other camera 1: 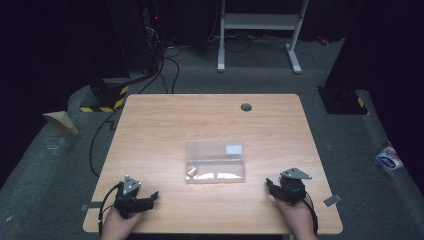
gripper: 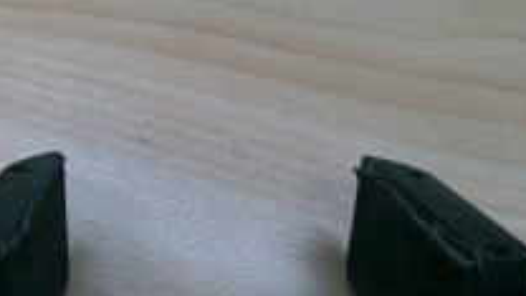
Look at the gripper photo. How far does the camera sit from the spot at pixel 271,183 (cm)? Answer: 11.8
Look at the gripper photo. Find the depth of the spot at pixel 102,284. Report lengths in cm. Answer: 10.0
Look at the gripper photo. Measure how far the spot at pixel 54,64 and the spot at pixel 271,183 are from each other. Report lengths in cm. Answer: 5.8
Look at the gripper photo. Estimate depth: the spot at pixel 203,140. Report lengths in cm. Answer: 12.1
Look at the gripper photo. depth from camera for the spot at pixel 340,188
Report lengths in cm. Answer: 12.0
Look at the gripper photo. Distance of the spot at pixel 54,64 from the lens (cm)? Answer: 12.6
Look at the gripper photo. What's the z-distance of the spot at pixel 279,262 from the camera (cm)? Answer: 10.9
